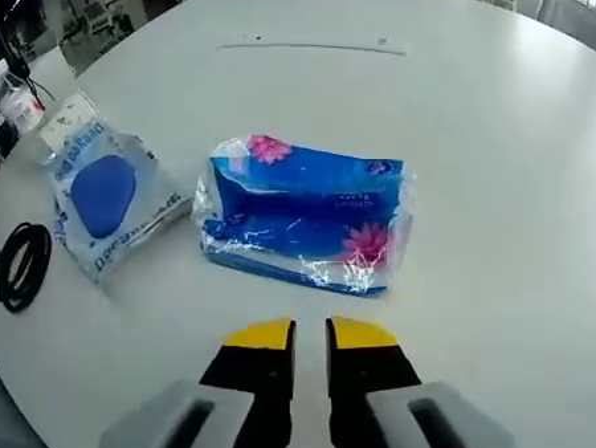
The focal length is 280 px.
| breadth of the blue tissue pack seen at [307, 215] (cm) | 14.1 |
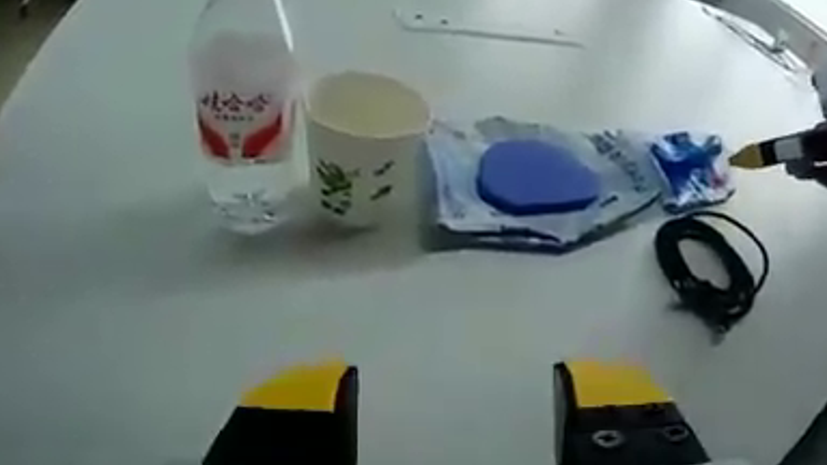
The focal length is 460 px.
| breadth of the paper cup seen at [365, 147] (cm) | 6.2 |
